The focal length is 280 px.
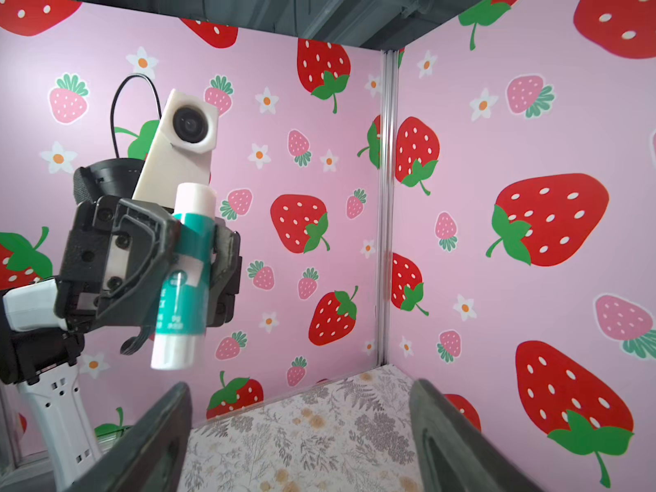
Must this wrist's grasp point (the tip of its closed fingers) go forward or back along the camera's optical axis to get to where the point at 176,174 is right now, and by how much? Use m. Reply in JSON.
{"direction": "forward", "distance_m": 0.078}

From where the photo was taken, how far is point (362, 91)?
807 millimetres

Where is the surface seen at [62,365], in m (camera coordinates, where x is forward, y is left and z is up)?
(0.364, 0.390, -0.164)

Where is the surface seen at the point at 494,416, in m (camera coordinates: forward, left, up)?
(0.677, -0.374, -0.362)

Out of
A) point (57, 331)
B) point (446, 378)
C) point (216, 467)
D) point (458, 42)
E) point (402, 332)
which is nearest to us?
point (57, 331)

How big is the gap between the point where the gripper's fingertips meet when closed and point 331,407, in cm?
75.3

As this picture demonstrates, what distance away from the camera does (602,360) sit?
0.51 metres

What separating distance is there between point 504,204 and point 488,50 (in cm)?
30.1

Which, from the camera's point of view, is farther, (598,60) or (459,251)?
(459,251)

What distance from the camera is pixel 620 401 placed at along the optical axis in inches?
19.36

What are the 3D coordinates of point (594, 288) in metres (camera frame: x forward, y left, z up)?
(0.504, -0.435, -0.065)

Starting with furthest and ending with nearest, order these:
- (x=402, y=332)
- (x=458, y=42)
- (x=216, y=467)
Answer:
(x=402, y=332), (x=458, y=42), (x=216, y=467)

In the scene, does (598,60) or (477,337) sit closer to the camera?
(598,60)

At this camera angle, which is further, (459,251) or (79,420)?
(459,251)

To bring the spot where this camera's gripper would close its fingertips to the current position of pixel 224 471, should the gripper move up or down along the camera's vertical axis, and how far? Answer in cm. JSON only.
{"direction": "down", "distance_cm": 39.7}

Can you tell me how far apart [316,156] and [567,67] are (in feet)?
1.68

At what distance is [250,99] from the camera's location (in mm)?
662

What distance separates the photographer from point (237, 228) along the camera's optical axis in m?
0.70

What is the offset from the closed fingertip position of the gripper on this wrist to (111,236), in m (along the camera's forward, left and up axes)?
(0.052, 0.117, 0.054)

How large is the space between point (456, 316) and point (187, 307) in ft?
2.46

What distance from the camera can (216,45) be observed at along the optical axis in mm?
608

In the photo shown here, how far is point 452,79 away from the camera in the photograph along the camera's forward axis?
0.68 m

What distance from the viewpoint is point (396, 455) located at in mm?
632

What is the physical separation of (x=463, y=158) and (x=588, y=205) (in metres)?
0.25

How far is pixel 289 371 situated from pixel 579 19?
0.95 metres

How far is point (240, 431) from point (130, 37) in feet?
2.86

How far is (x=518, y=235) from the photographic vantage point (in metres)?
0.59
